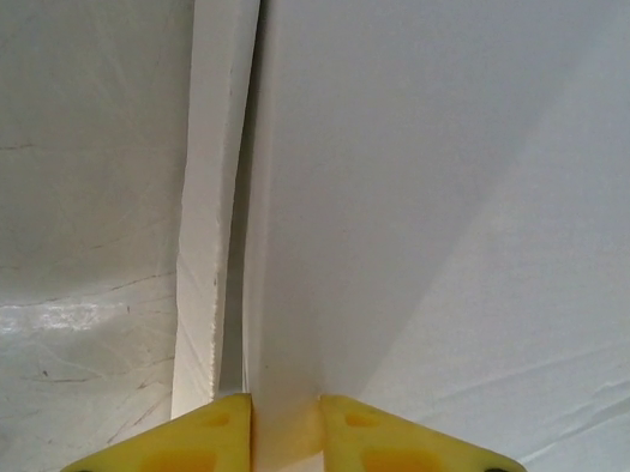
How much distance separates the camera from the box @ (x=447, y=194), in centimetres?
It's roughly 13.6 cm from the lens.

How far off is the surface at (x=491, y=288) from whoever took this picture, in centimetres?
Close to 16.3 cm.

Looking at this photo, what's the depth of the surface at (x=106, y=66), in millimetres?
Approximately 89 mm.

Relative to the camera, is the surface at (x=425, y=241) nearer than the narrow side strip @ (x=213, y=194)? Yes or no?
No.

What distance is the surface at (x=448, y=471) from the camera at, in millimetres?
That's 65 mm.

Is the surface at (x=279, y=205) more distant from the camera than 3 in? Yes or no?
Yes.

